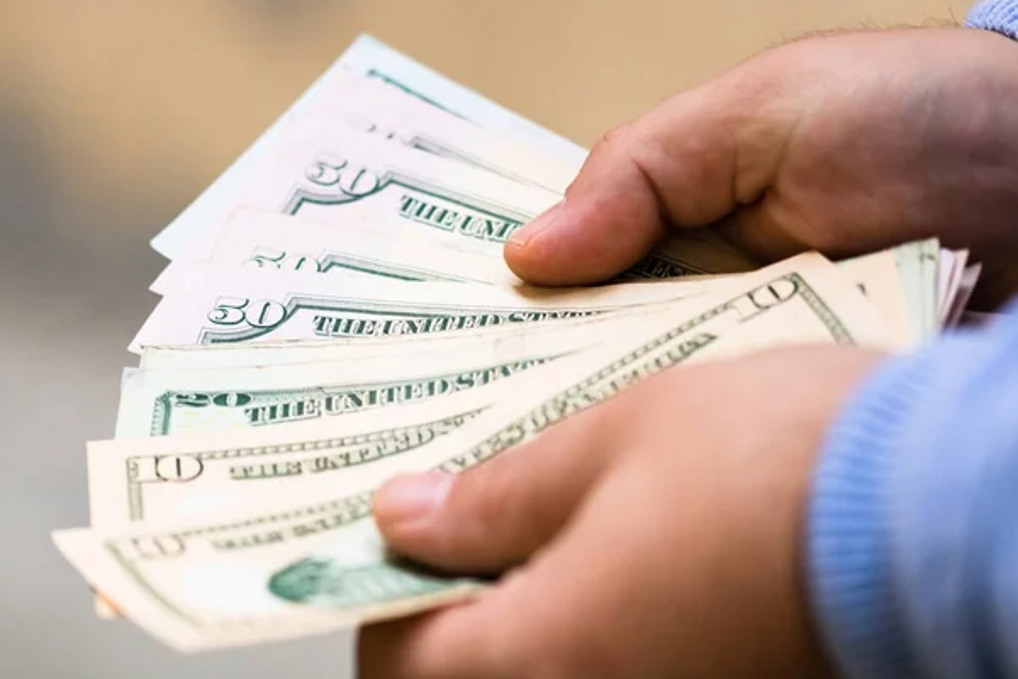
### dist the us dollar bill at 340,528 to the surface at 394,291?
A) 2.6 centimeters B) 9.6 centimeters C) 6.2 centimeters D) 4.0 centimeters
B)

### The surface at 878,80 from the surface at 996,72, distance?
A) 2.5 centimeters B) 1.4 centimeters C) 0.7 centimeters
A)

### Between the us dollar bill at 340,528 and the surface at 878,80, how much farther out is the latter?
A) 5.2 centimeters B) 2.7 centimeters C) 1.4 centimeters
A)

